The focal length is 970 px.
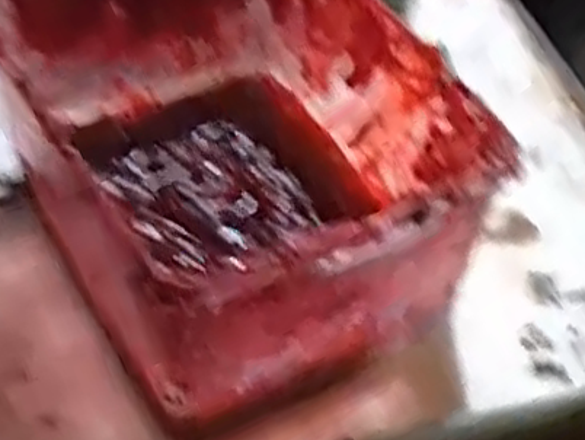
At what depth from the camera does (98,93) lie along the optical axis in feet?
2.904

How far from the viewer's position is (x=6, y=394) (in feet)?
2.417

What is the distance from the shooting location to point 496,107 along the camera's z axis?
100.6cm

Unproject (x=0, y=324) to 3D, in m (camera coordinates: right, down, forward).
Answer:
(-0.232, 0.083, 0.798)

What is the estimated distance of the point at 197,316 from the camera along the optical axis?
0.588 meters

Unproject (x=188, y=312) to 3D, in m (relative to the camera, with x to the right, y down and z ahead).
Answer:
(-0.061, 0.055, 0.584)

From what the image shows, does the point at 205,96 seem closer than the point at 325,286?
No

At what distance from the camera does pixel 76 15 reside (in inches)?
33.14

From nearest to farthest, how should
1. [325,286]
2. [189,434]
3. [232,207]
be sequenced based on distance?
1. [325,286]
2. [189,434]
3. [232,207]

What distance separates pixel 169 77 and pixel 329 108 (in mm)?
162

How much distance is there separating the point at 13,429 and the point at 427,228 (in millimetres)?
339

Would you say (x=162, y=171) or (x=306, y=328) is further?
(x=162, y=171)

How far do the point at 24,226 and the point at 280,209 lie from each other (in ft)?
0.721

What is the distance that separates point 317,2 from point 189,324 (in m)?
0.343

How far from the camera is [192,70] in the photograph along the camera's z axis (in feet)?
3.046

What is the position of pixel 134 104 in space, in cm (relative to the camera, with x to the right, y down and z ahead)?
(-14.6, -10.8, 90.9)

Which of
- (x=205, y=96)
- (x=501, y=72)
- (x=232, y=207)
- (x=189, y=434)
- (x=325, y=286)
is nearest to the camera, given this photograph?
(x=325, y=286)

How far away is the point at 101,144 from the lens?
926mm

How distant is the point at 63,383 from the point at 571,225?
18.35 inches

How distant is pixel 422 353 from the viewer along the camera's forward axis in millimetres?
776

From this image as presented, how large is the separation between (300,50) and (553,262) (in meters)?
0.296

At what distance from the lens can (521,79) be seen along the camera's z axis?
1034mm

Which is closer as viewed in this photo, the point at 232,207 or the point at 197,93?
the point at 232,207
